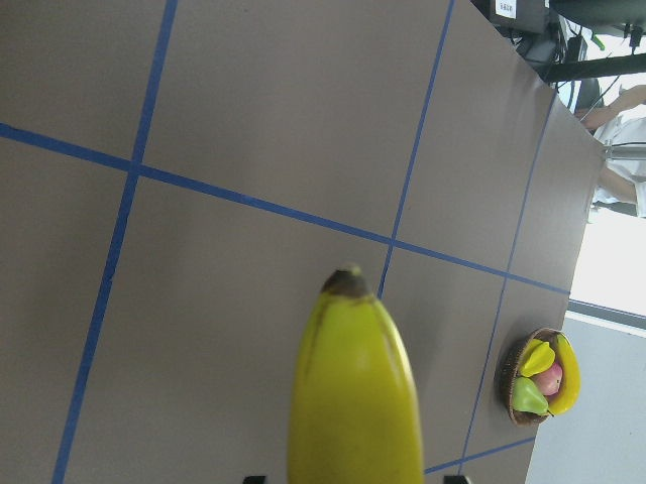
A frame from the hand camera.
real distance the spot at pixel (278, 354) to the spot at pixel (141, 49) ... 369 millimetres.
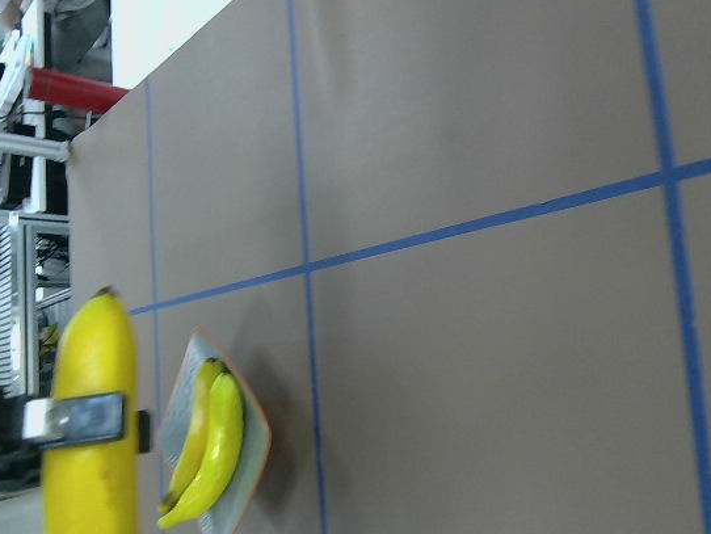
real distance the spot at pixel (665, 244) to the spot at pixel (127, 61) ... 1275 millimetres.
